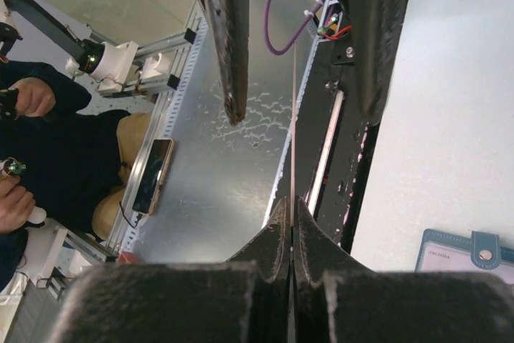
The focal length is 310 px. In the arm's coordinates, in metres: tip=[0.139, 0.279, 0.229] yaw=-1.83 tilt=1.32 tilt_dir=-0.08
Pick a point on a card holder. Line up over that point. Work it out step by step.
Card holder: at (451, 253)
Where the gripper would land: (412, 253)
Offset right in the picture ~ 0.038 m
Offset up in the picture ~ -0.004 m
Picture right, in the arm's axes = (cos(yaw), sin(yaw)) = (cos(-1.83), sin(-1.83)) = (-0.256, -0.967)
Picture up, in the arm's axes = (-sin(yaw), cos(yaw)) = (0.967, -0.256)
Move = offset right * picture right + offset up * picture up = 0.038 * (-0.256, -0.967) + (-0.004) * (0.967, -0.256) = (-0.014, -0.036) m
Goal = tip + move = (0.139, 0.279) + (-0.014, -0.036) = (0.125, 0.243) m
Distance to move = sqrt((-0.014)**2 + (-0.036)**2) = 0.039 m
Lined up already (within 0.02 m)? 0.039 >= 0.02, so no
